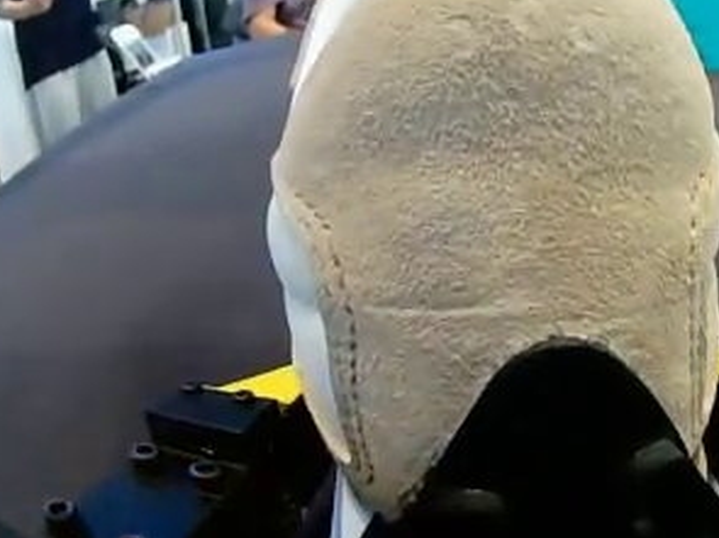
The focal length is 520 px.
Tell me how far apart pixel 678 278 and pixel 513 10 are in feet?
0.138

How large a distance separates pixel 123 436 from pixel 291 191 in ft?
0.440

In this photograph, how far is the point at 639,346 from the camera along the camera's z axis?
2.39 inches

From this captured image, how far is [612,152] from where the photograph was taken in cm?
5.7

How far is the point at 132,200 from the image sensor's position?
331 millimetres

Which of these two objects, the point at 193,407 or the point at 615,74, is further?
the point at 193,407

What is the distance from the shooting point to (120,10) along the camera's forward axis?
3.453 m

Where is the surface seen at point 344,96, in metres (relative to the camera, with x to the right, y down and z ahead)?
(-0.003, -0.022, 0.065)

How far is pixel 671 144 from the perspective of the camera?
0.056 metres

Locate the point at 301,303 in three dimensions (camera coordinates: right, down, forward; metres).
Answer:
(-0.009, 0.005, 0.078)

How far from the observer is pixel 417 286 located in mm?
67

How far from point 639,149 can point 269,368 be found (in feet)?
0.479

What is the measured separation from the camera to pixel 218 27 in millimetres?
4457

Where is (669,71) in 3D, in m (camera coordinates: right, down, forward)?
(0.039, -0.025, 0.054)

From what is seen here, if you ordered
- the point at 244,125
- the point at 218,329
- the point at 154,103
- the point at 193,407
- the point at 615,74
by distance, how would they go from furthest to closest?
the point at 154,103 > the point at 244,125 > the point at 218,329 > the point at 193,407 > the point at 615,74

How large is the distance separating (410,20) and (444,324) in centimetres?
3.9

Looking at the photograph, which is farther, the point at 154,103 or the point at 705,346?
the point at 154,103

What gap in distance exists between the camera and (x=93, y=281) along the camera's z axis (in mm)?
250

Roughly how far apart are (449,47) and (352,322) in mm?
38

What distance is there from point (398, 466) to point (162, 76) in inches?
33.68

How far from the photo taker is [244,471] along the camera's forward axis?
0.080 meters

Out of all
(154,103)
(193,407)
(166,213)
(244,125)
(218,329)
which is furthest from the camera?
(154,103)
